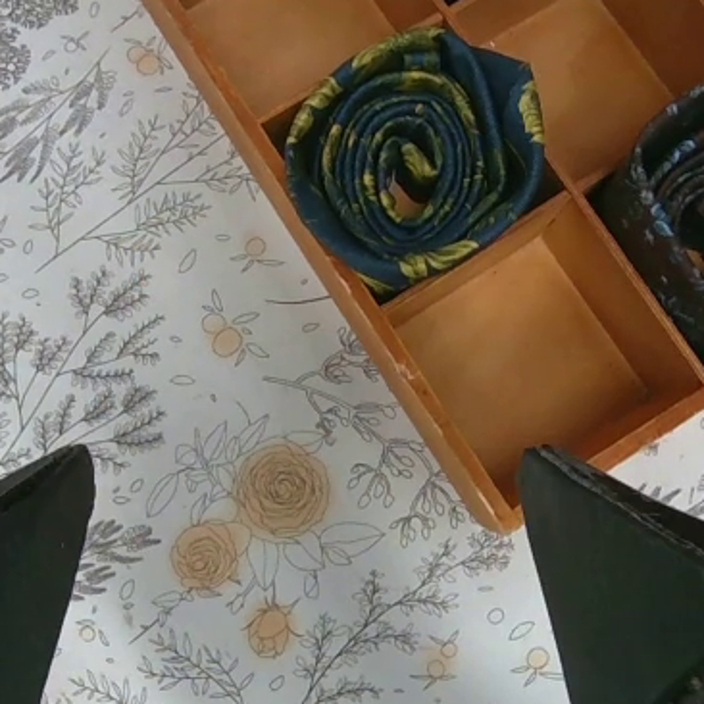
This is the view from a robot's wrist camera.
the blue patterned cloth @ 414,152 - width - 90 mm
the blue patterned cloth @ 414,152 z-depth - 283 mm
